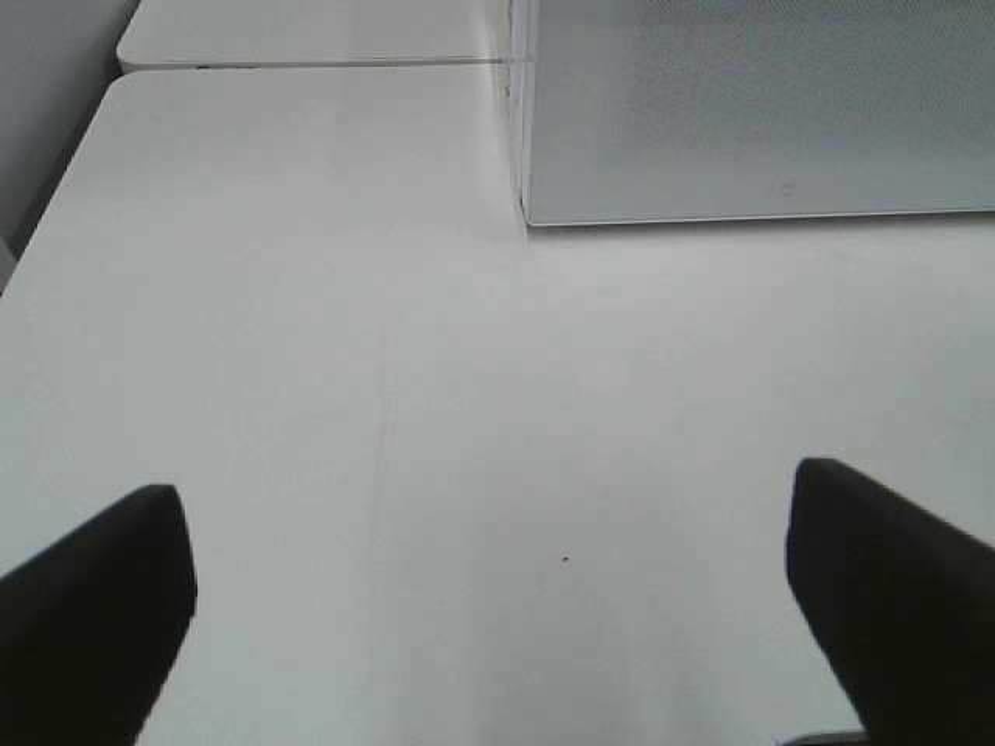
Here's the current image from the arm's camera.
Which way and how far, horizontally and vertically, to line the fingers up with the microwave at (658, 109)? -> right by 10.5 cm / up by 3.7 cm
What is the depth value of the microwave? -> 46.8 cm
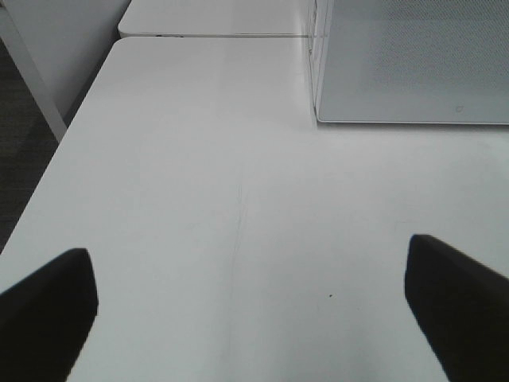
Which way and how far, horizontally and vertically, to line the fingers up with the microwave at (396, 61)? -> right by 17.5 cm / up by 3.0 cm
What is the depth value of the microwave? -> 46.7 cm
